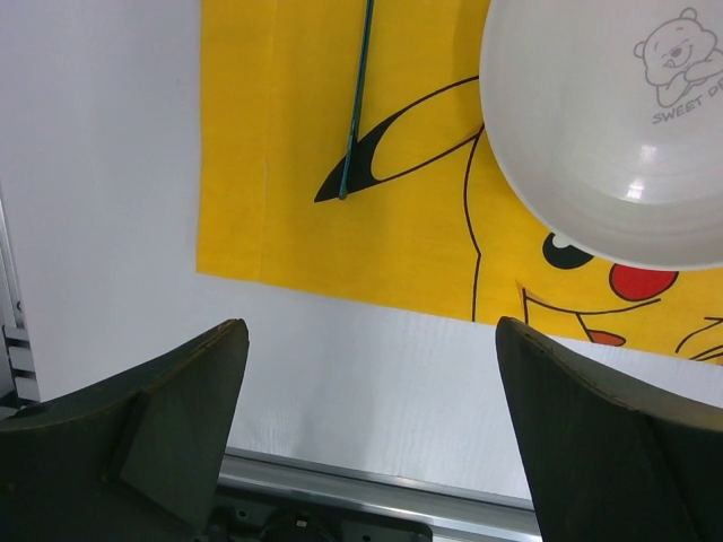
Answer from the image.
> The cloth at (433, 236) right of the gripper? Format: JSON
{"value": true}
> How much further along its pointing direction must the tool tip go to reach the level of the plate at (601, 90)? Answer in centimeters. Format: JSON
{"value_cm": 13.2}
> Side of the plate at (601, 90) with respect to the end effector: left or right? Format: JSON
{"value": "right"}
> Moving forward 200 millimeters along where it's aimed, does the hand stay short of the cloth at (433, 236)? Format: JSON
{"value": false}
